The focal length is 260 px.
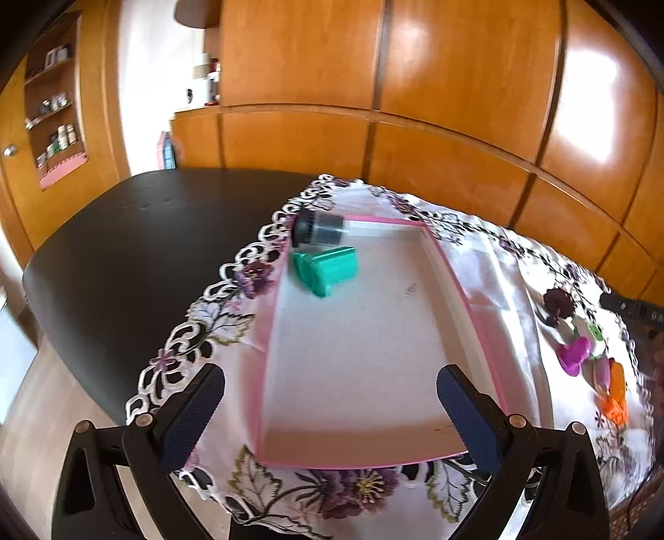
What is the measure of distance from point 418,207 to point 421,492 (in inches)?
17.93

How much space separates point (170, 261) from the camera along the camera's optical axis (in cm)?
30.2

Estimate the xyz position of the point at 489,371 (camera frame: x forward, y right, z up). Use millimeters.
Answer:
(182, 138, -71)

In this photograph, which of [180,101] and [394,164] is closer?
[394,164]

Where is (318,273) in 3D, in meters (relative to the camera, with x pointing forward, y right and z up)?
(0.246, -0.011, 0.016)

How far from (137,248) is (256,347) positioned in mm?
288

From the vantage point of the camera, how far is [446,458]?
6.10 inches

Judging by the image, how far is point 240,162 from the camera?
22.97 inches

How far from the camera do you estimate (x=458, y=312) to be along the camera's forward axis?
0.813 feet

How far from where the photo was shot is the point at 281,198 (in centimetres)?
43.6

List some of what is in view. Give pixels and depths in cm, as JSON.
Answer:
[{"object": "tray", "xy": [450, 283], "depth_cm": 26.6}]

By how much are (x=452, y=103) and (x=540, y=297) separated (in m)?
0.403

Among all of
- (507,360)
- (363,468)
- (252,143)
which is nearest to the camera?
(363,468)

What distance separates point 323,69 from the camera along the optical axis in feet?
1.265

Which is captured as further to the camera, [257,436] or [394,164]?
[394,164]

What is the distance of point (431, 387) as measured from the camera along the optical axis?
0.199 meters

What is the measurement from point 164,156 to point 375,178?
2.270 feet

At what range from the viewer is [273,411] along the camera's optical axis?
178mm
